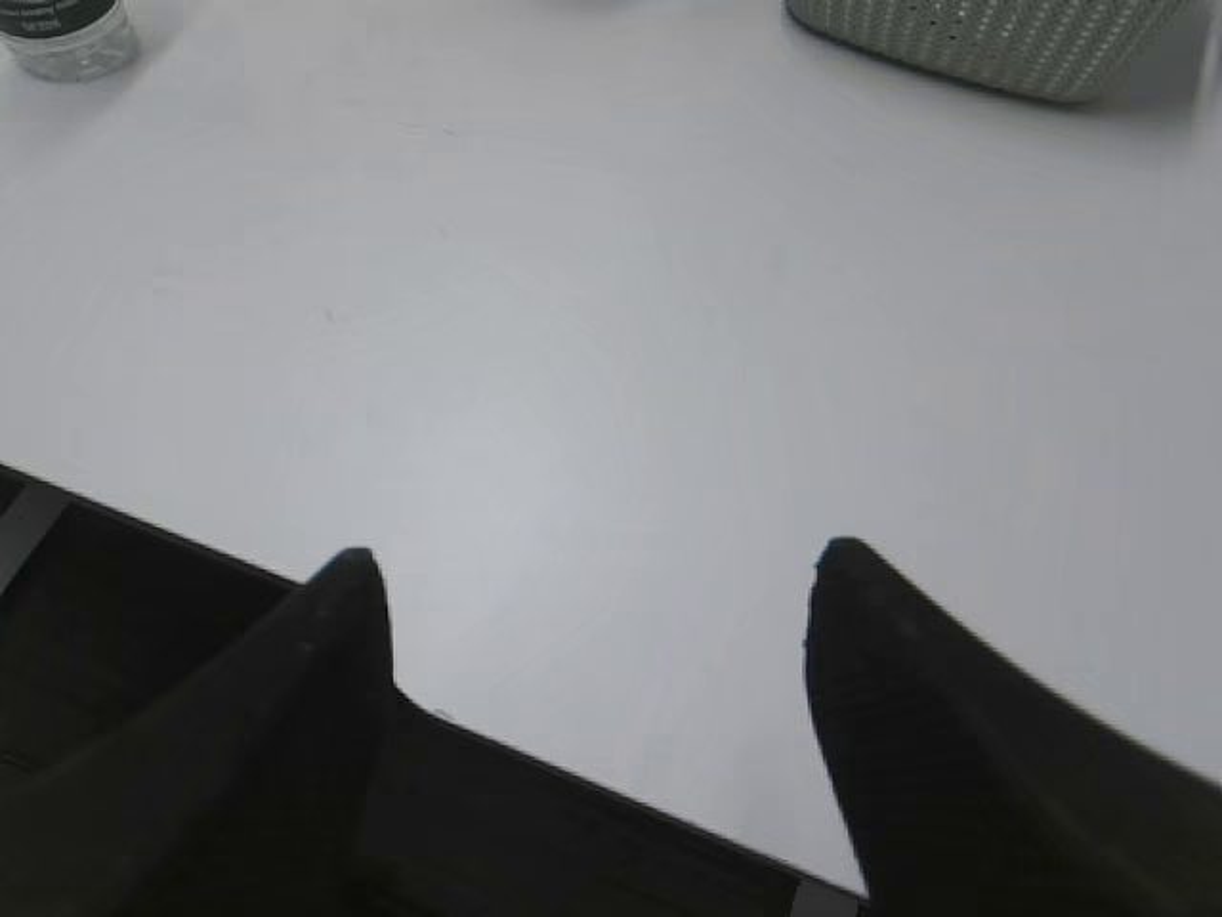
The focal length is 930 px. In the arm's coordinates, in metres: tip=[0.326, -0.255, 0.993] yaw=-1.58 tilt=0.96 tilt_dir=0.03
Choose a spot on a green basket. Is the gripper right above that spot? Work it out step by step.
Green basket: at (993, 35)
Going straight down, the gripper lands at: (631, 827)
Gap right in the picture: about 0.169 m
Gap up in the picture: about 0.318 m
Picture right, in the arm's axes = (cos(yaw), sin(yaw)) = (cos(-1.58), sin(-1.58)) = (-0.009, -1.000)
Picture up, in the arm's axes = (-sin(yaw), cos(yaw)) = (1.000, -0.009)
Move = gap right * picture right + gap up * picture up = 0.169 * (-0.009, -1.000) + 0.318 * (1.000, -0.009) = (0.316, -0.172) m
New position = tip + move = (0.326, -0.255) + (0.316, -0.172) = (0.642, -0.427) m
Length of the move = sqrt(0.316^2 + (-0.172)^2) = 0.360 m
Lined up (within 0.02 m)? 0.360 >= 0.02, so no
